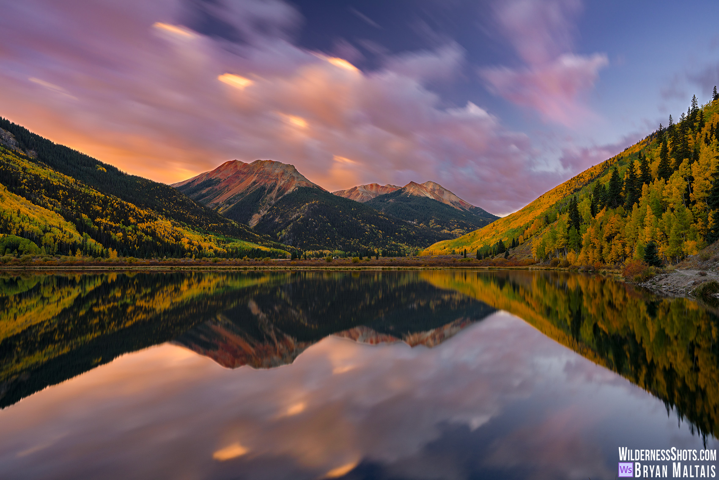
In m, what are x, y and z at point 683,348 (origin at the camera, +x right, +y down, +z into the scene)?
(17.14, 5.75, 18.23)

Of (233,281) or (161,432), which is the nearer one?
(161,432)

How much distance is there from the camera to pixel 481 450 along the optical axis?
9.09 meters

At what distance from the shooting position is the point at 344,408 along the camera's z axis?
39.0 ft

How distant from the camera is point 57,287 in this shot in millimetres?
55969

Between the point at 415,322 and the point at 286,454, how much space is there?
23.6 meters

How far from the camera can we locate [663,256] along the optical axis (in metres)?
73.1

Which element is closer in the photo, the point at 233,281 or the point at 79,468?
the point at 79,468

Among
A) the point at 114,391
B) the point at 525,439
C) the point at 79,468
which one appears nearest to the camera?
the point at 79,468

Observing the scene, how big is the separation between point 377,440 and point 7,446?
9775 mm

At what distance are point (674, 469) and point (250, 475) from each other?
10284mm

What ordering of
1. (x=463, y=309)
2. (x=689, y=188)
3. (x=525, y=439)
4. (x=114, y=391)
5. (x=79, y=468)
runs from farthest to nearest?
(x=689, y=188)
(x=463, y=309)
(x=114, y=391)
(x=525, y=439)
(x=79, y=468)

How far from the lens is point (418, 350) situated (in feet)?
70.0

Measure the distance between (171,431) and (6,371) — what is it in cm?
1191

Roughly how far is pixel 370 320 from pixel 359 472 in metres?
23.9

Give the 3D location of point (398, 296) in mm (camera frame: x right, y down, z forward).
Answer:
(5703, 8290, 50812)

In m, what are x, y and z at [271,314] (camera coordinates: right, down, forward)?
(-8.55, 7.25, 33.59)

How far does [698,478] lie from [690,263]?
2751 inches

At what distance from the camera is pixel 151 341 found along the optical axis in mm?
22438

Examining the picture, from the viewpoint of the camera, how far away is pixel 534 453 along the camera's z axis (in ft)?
29.6

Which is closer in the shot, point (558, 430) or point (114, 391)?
point (558, 430)

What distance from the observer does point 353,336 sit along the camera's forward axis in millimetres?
25266

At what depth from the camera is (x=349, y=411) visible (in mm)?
11625
